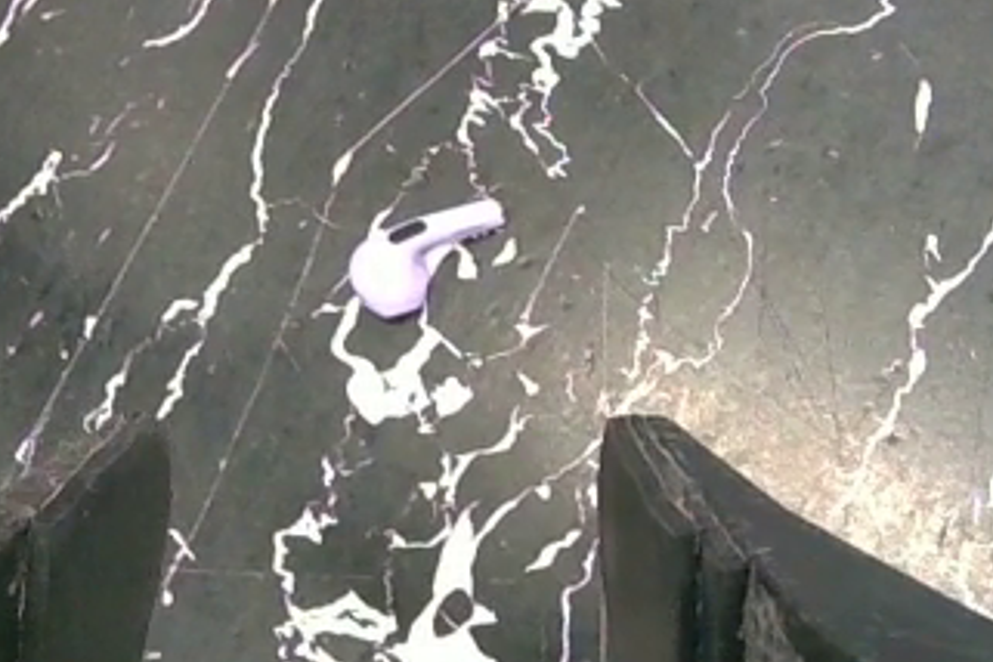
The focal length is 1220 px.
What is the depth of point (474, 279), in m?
0.245
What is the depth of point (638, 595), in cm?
12.1
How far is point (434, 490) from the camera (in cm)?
23.8
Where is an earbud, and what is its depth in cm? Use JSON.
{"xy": [394, 264], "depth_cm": 23.6}
